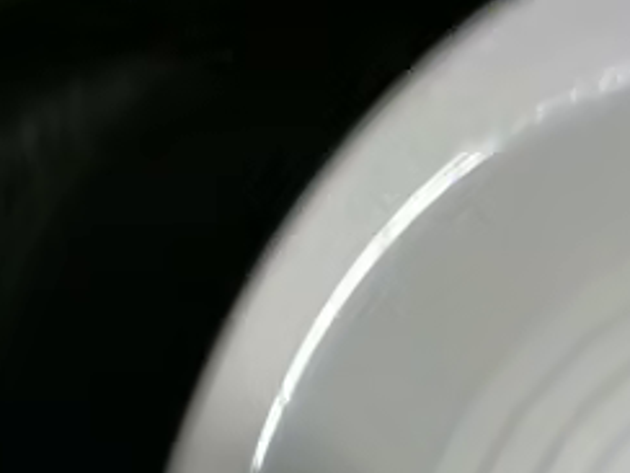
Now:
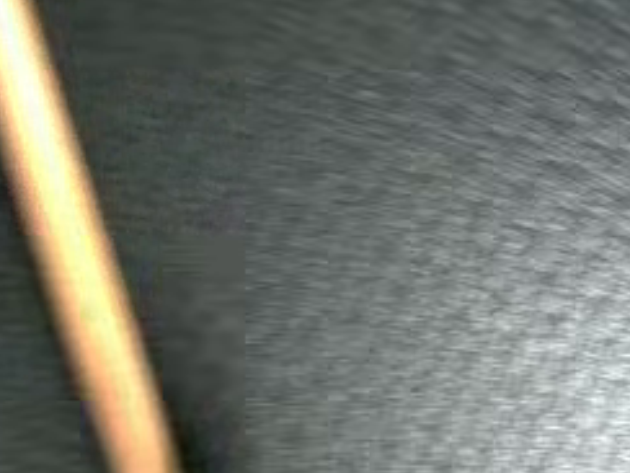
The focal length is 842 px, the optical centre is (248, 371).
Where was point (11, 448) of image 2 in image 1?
out of view
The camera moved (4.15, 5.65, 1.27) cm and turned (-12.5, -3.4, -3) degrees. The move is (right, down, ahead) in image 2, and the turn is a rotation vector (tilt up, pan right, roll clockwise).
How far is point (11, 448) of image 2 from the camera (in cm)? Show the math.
Same point in image 1: out of view, so can't triangulate
Depth: about 11.9 cm
